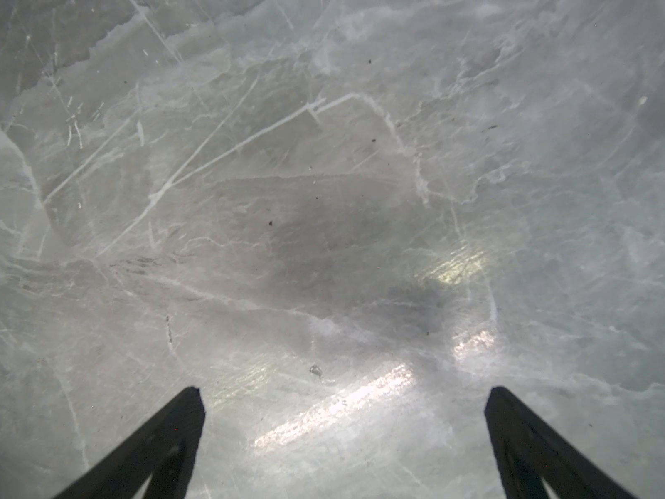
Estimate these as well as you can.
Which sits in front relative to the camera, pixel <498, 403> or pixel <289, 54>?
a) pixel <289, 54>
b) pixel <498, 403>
b
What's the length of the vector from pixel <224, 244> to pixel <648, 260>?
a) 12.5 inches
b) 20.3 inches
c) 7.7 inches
c
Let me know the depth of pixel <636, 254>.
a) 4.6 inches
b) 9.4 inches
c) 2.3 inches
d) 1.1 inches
a
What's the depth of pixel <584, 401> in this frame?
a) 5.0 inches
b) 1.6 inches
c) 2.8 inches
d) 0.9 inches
a
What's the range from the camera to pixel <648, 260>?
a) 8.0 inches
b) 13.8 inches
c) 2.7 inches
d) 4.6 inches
d
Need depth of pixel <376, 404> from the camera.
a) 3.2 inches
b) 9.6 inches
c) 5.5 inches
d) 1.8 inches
c
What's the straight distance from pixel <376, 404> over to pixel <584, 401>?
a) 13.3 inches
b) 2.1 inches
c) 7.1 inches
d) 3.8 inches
d
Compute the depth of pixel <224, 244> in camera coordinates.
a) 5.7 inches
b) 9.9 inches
a
